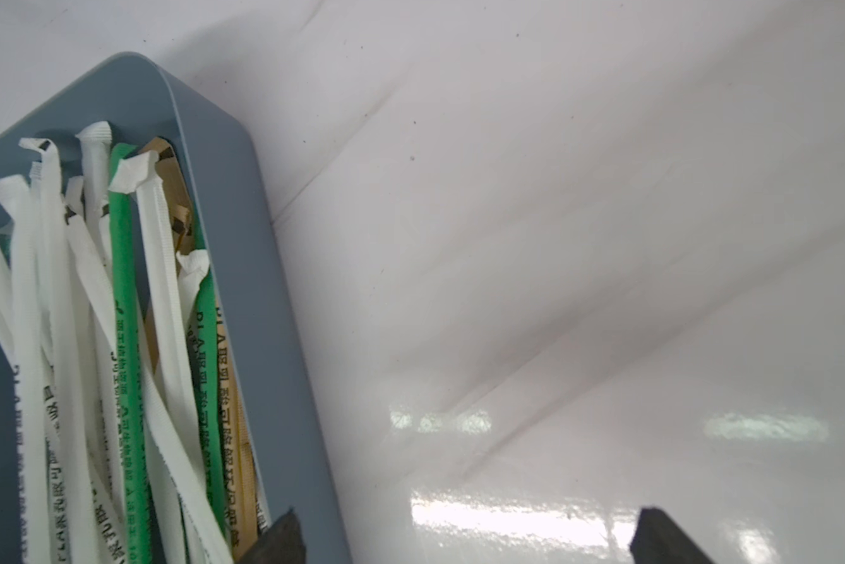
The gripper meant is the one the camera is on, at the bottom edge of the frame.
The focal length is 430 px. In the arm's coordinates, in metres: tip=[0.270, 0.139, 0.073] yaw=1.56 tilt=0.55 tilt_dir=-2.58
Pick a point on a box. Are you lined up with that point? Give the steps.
Box: pixel (281, 336)
Going straight down, the gripper lands at: (525, 459)
Gap right in the picture ≈ -0.096 m
Gap up in the picture ≈ 0.041 m
Picture right, in the arm's axes = (cos(yaw), sin(yaw)) = (cos(1.56), sin(1.56)) = (0.011, 1.000)
Picture up, in the arm's axes = (-sin(yaw), cos(yaw)) = (-1.000, 0.011)
Move = gap right × picture right + gap up × picture up = -0.096 × (0.011, 1.000) + 0.041 × (-1.000, 0.011) = (-0.042, -0.096) m
New position = tip + move = (0.270, 0.139) + (-0.042, -0.096) = (0.228, 0.043) m
Length of the move = √((-0.042)² + (-0.096)²) = 0.105 m
Lined up (within 0.02 m)? 0.105 ≥ 0.02, so no
